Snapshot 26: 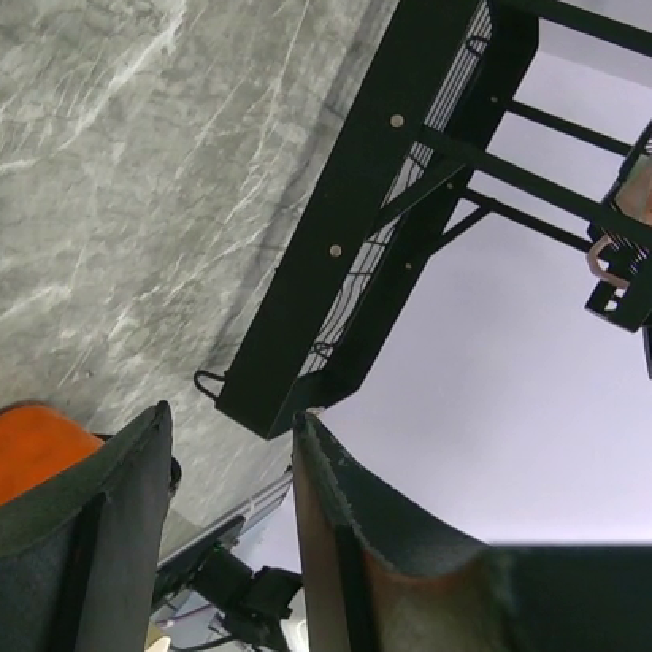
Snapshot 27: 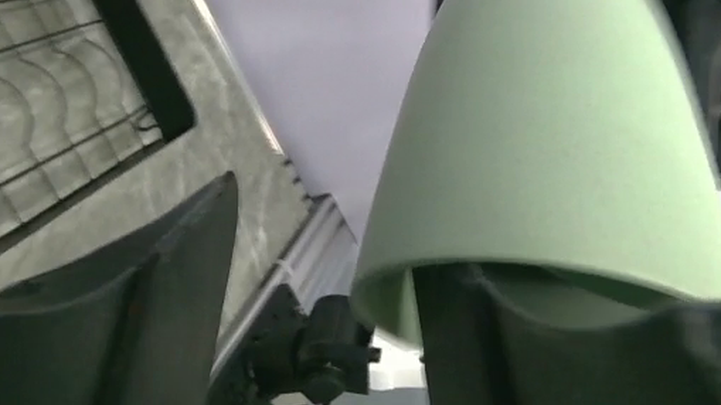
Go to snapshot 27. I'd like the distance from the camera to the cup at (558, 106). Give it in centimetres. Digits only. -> 11.4
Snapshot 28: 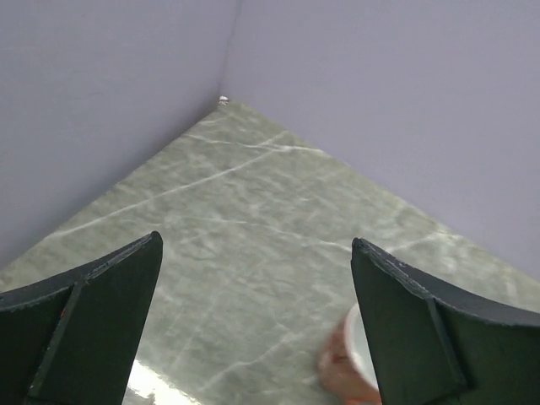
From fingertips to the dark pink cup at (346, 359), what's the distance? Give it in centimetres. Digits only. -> 17.2
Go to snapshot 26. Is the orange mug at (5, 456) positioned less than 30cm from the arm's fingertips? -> yes
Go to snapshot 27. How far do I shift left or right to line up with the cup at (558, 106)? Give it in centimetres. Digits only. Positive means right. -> +5.0
